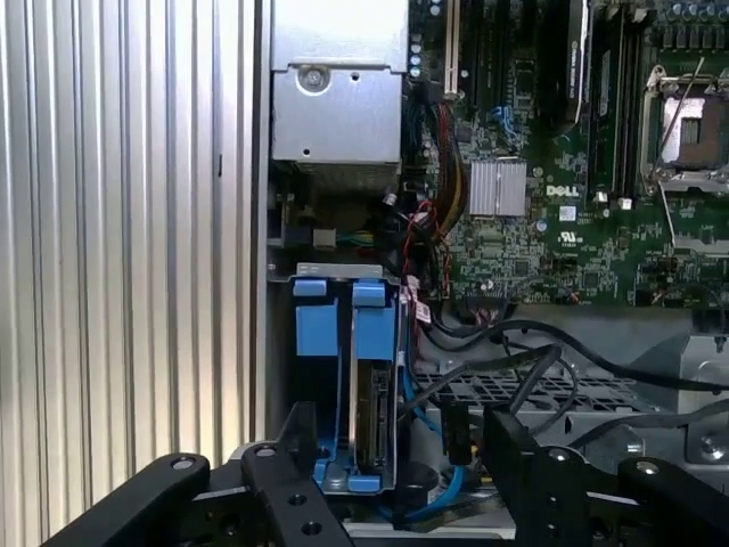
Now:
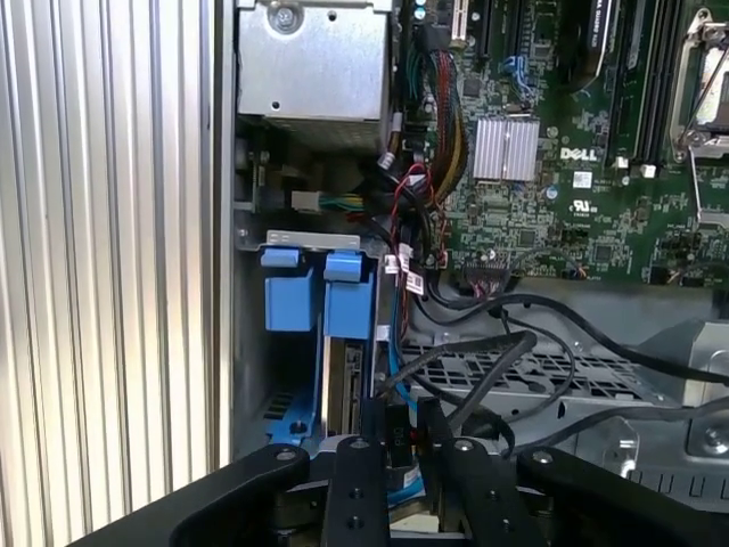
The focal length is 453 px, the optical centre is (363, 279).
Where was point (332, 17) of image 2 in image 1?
[355, 77]
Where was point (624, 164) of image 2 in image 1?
[604, 198]
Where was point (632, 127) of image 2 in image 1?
[608, 165]
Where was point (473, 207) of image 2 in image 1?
[470, 241]
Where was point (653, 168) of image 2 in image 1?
[629, 201]
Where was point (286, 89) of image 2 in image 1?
[315, 138]
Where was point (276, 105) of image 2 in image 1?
[306, 152]
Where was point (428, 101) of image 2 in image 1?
[426, 147]
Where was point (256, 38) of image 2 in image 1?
[289, 95]
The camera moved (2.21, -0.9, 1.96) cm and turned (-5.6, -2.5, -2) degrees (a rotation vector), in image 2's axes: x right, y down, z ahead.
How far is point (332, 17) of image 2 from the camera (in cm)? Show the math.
In image 1: (355, 77)
Lens distortion: small
With the camera's turn undone = (355, 77) rotated by (5.6, 2.5, 2) degrees = (383, 21)
Shift in x = 383 − 332 = 51 px
Pixels from centre = 383 − 363 = 20 px
Depth = (focal length × move right − pixels from centre × move ahead) / shift = (453 × 2.21 − 20 × 1.96) / 51 = (1001.13 − 39.2) / 51 = 961.93 / 51 = 18.9 cm
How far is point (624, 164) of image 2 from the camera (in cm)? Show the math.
In image 1: (604, 198)
Lens distortion: small
With the camera's turn undone = (604, 198) rotated by (5.6, 2.5, 2) degrees = (639, 158)
Shift in x = 639 − 624 = 15 px
Pixels from centre = 639 − 363 = 276 px
Depth = (focal length × move right − pixels from centre × move ahead) / shift = (453 × 2.21 − 276 × 1.96) / 15 = (1001.13 − 540.96) / 15 = 460.17 / 15 = 30.7 cm
